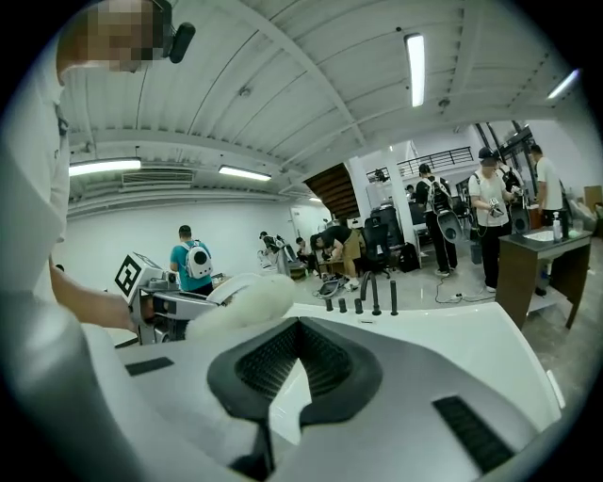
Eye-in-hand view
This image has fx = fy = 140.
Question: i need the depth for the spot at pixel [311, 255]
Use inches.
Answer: 153.9 in.

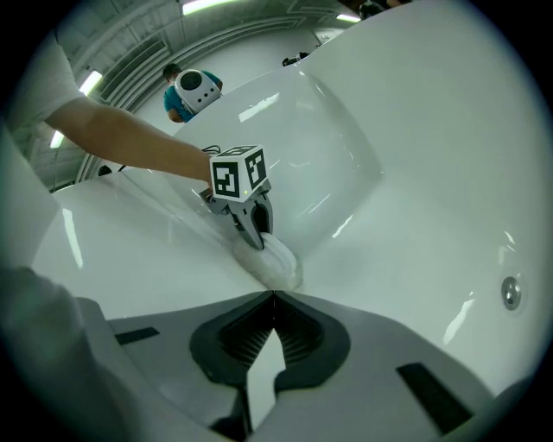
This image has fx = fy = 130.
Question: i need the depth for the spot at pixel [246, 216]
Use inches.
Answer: 9.7 in.

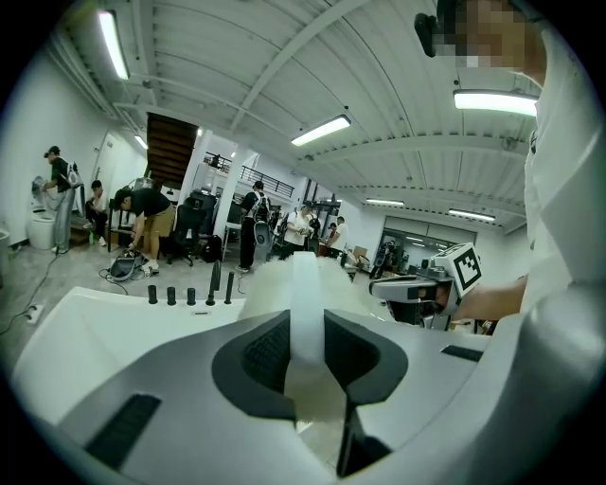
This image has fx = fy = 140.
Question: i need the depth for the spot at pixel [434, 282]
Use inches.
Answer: 7.4 in.

